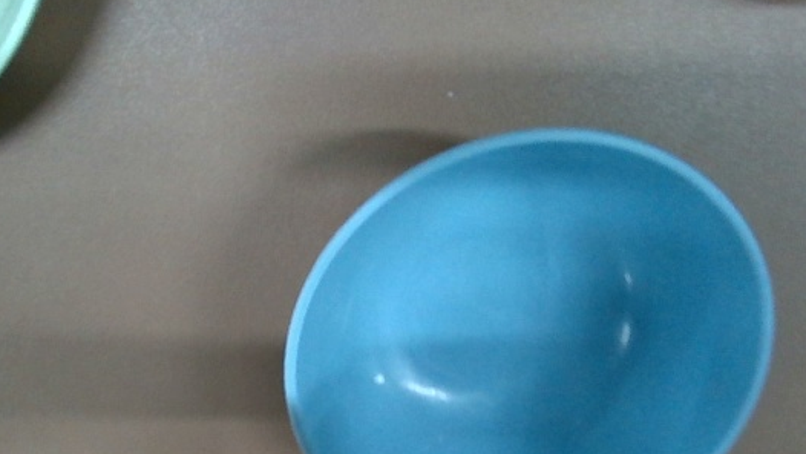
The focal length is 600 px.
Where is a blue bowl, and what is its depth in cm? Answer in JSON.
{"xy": [532, 330], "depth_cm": 21.7}
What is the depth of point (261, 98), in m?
0.192
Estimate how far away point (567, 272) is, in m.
0.208
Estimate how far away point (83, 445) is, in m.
0.244
